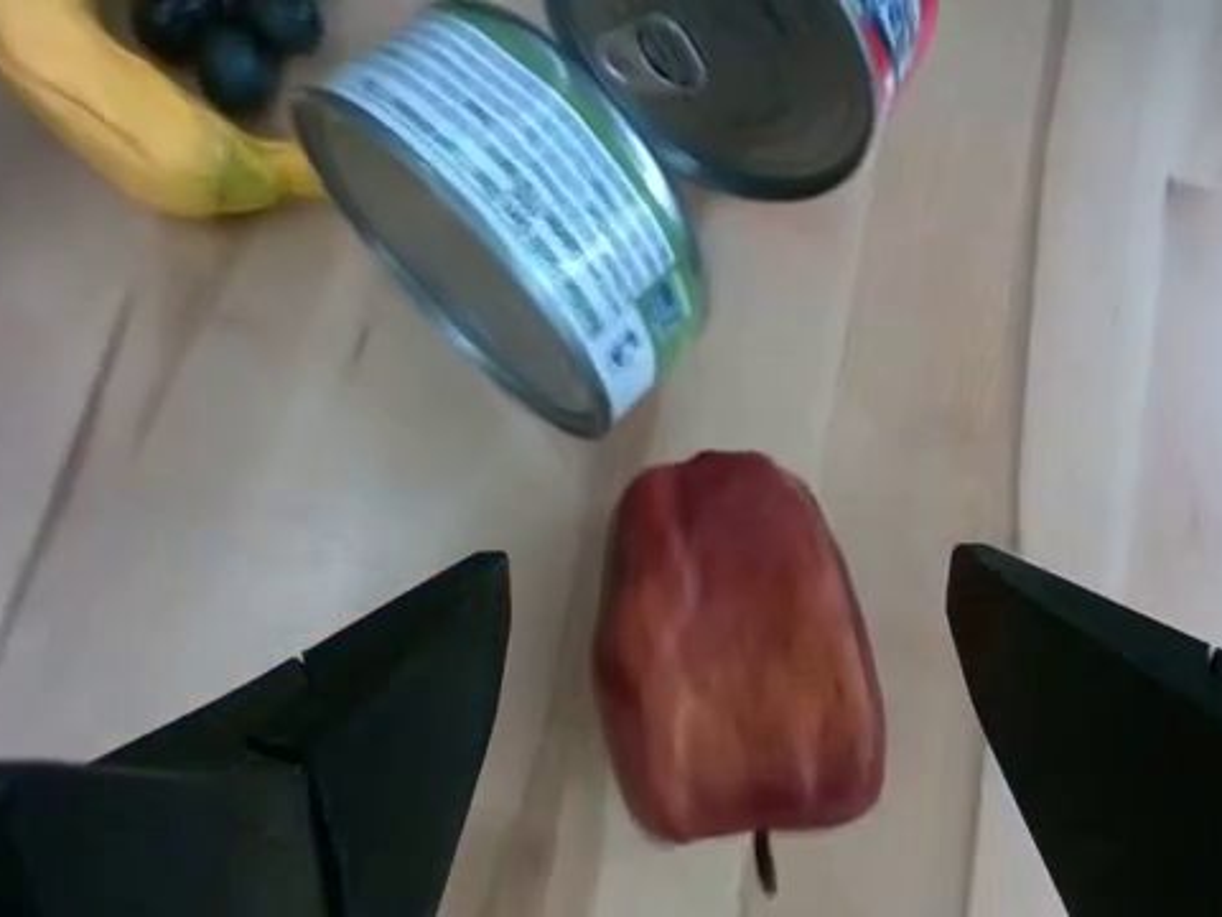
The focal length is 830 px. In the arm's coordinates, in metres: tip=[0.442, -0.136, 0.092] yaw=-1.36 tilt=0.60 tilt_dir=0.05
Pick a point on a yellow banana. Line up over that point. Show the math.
Yellow banana: pixel (202, 169)
Where the gripper would land: (703, 610)
Gap right in the picture ~ -0.109 m
Gap up in the picture ~ 0.097 m
Picture right, in the arm's axes = (cos(yaw), sin(yaw)) = (cos(-1.36), sin(-1.36)) = (0.209, -0.978)
Picture up, in the arm's axes = (-sin(yaw), cos(yaw)) = (0.978, 0.209)
Move = gap right * picture right + gap up * picture up = -0.109 * (0.209, -0.978) + 0.097 * (0.978, 0.209) = (0.072, 0.127) m
New position = tip + move = (0.442, -0.136) + (0.072, 0.127) = (0.514, -0.009) m
Distance to move = sqrt(0.072**2 + 0.127**2) = 0.146 m
Lined up already (within 0.02 m)? 0.146 >= 0.02, so no
